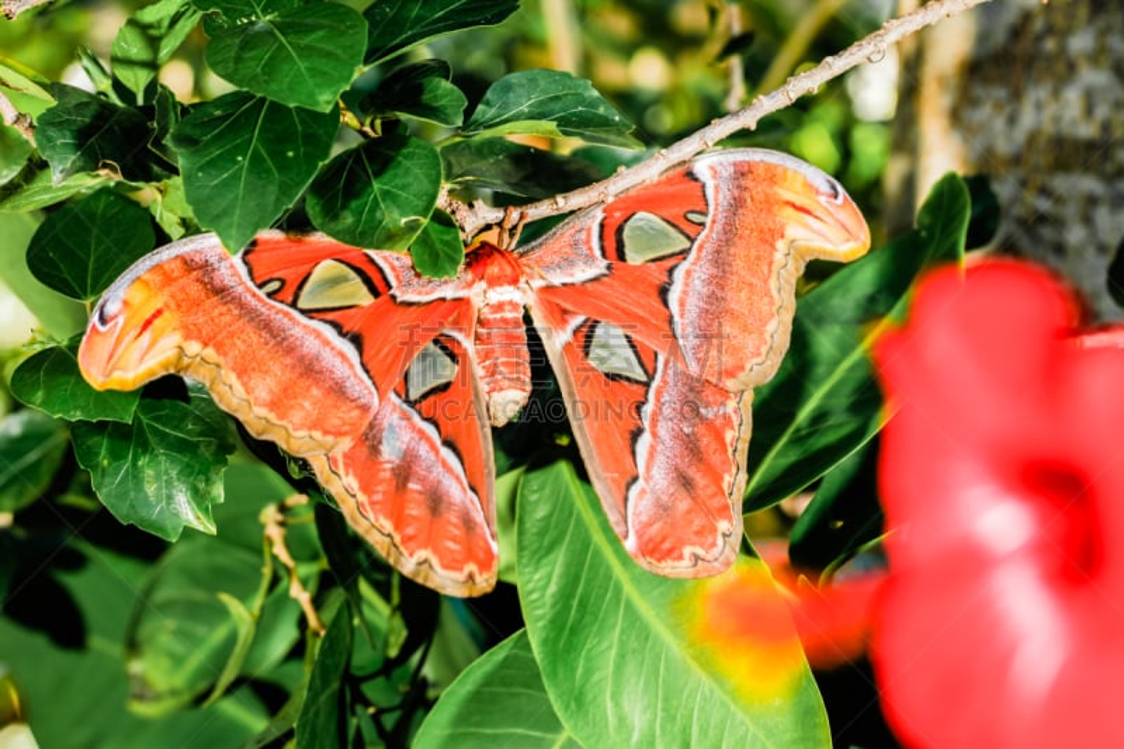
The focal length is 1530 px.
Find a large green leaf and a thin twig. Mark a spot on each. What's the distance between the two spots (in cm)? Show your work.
Large green leaf: at (839, 359), depth ≈ 42.8 cm
Thin twig: at (287, 559), depth ≈ 45.2 cm
Offset in the image plane ≈ 17.0 cm
Depth offset = 45.2 - 42.8 = 2.4 cm
Total distance = sqrt(offset in the image plane^2 + depth offset^2) = sqrt(17.0^2 + 2.4^2) = 17.2 cm
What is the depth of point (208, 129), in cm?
33.8
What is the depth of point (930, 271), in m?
0.42
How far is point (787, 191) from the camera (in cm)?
36.7
